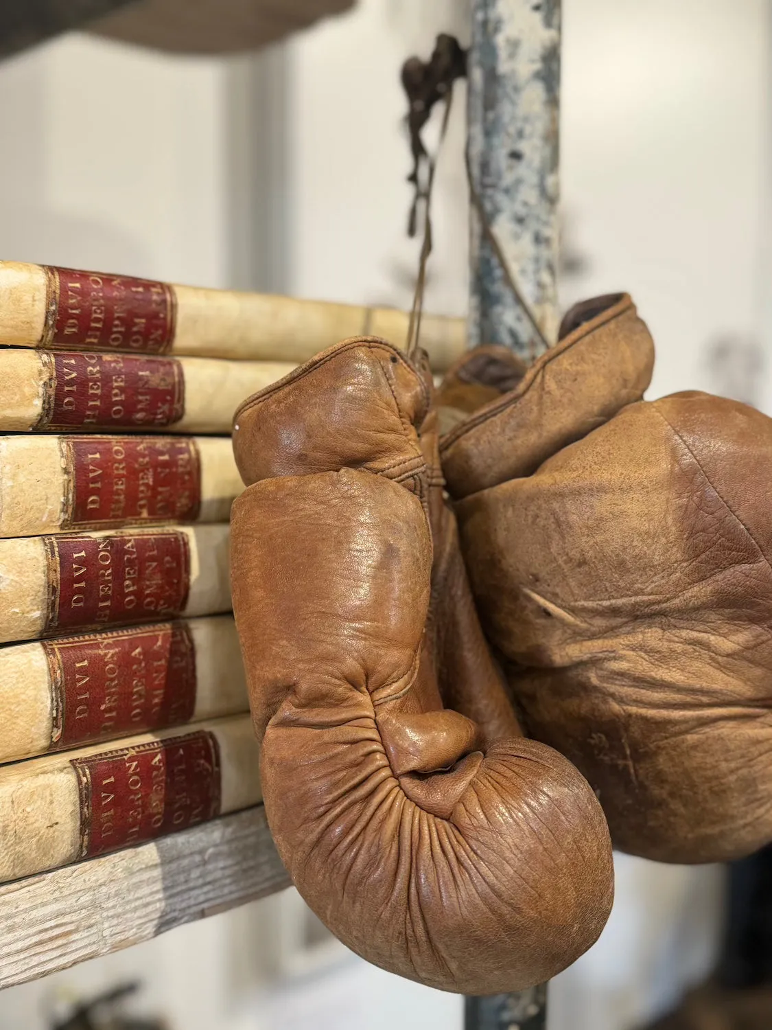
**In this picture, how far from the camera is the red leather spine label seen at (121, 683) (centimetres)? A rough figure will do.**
approximately 62cm

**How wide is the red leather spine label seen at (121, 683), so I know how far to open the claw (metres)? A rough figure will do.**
approximately 0.05m

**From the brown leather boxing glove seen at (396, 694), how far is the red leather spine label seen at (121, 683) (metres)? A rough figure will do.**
approximately 0.15m

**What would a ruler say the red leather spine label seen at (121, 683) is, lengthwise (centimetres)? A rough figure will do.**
approximately 7cm

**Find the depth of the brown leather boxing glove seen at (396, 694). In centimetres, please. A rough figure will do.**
approximately 54cm

